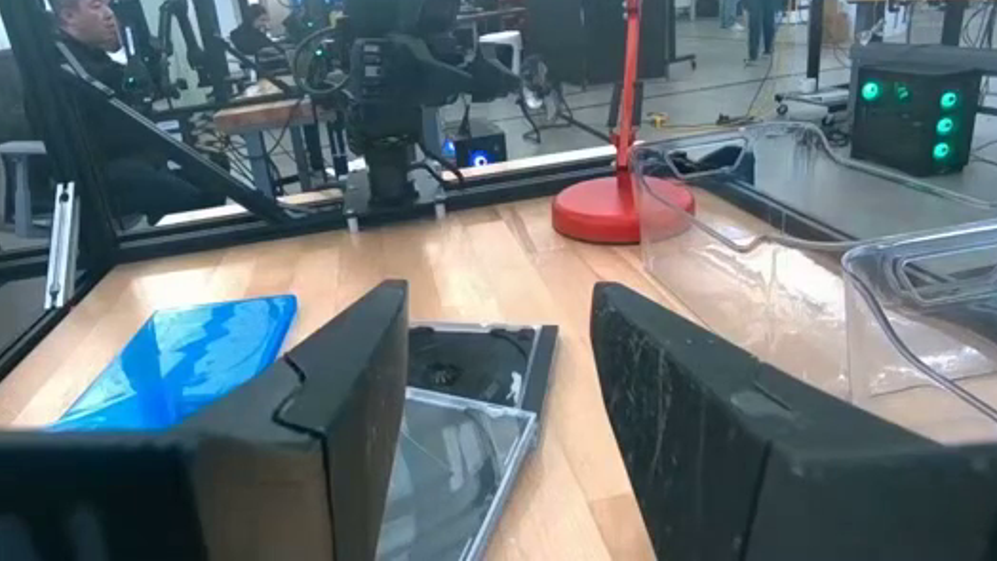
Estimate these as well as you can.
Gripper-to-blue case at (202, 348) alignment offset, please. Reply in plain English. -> Shift 202 mm to the left and 218 mm down.
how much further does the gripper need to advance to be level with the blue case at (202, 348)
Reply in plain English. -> 332 mm from the fingertips.
